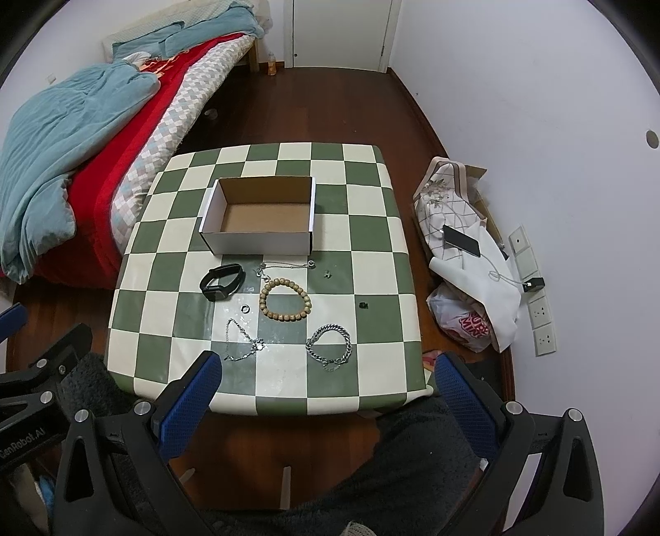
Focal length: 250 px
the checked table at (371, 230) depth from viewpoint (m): 0.458
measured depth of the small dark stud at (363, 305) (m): 0.395
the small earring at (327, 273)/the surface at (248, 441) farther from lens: surface at (248, 441)
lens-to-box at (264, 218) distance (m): 0.452
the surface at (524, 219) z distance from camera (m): 0.665
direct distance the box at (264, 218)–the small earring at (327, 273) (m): 0.160
